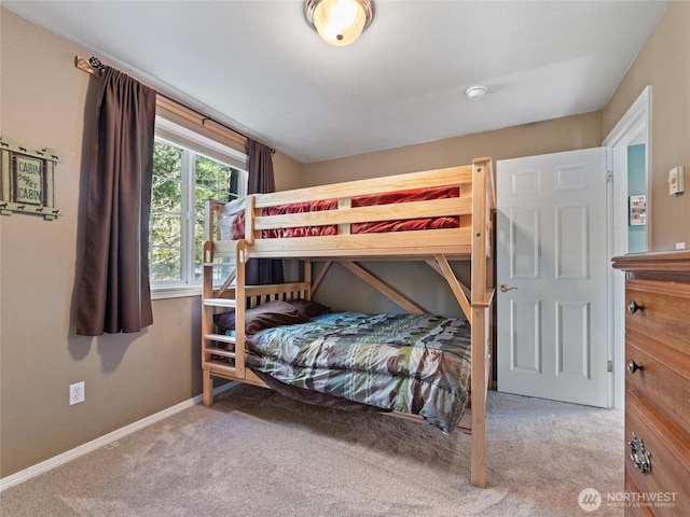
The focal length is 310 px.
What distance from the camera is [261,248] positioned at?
2.18 metres

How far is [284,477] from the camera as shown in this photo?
1.59 meters

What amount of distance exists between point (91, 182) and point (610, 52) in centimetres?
306

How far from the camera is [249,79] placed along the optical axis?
2086 mm

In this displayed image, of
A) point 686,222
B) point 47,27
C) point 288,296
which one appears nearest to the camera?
point 686,222

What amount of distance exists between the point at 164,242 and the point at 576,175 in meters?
3.19

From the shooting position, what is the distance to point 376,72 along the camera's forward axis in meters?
2.01

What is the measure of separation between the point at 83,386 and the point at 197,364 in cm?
77

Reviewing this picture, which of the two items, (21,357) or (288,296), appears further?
(288,296)

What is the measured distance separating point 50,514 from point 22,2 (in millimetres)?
2345

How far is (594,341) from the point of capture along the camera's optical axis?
7.79 feet

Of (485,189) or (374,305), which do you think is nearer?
(485,189)

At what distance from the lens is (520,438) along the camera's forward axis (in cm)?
194

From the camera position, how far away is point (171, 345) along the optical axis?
7.57 ft

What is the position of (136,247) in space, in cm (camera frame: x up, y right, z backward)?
(7, -131, -198)

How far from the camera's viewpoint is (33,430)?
63.7 inches

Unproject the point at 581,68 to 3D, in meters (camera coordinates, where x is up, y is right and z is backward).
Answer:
(1.18, 1.47, -1.95)

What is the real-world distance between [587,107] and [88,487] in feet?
13.0

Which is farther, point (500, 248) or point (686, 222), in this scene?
point (500, 248)

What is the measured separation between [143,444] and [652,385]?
238cm

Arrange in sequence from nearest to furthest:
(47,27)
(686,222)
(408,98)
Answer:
(686,222), (47,27), (408,98)

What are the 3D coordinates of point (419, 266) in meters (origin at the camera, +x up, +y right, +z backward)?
(-0.08, 0.74, -3.12)

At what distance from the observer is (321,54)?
6.03ft
